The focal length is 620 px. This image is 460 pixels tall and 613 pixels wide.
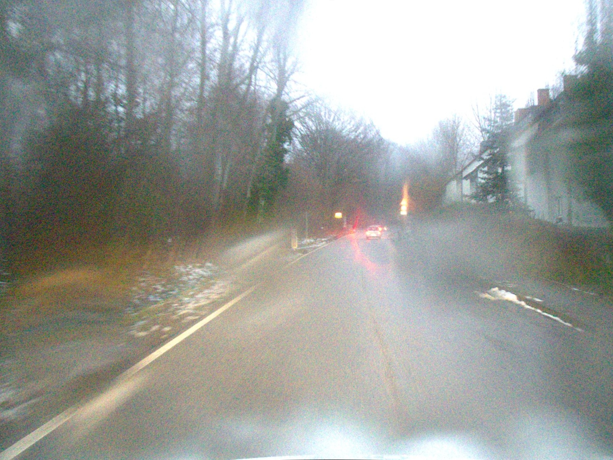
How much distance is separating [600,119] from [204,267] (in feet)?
52.3

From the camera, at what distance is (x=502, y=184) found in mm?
25688

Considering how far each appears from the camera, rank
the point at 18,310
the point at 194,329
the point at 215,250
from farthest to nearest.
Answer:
1. the point at 215,250
2. the point at 18,310
3. the point at 194,329

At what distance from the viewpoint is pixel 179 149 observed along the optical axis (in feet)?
66.5

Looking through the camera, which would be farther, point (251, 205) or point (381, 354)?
point (251, 205)

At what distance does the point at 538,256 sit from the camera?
16.8 meters

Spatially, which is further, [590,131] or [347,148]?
[347,148]

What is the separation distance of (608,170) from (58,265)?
13.2 m

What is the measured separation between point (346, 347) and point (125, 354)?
2741mm

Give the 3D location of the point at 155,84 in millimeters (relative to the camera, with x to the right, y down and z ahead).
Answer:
(-3718, -3400, 15358)

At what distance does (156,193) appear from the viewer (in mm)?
19741

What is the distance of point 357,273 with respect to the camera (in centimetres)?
1998

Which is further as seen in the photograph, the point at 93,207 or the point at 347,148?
the point at 347,148

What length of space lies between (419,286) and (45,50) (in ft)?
32.1

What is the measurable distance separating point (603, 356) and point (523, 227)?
11487mm

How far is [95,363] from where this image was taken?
23.5ft

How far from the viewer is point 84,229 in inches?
559

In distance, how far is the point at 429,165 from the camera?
69.4m

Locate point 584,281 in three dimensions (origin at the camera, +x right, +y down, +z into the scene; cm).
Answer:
(631, 111, 1384)

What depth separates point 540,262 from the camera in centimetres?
1657

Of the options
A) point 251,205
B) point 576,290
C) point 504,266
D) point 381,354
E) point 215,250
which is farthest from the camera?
point 251,205

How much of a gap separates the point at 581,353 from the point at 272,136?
30284 mm

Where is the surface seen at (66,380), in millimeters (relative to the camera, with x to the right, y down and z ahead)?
(-2380, 1426, 6237)
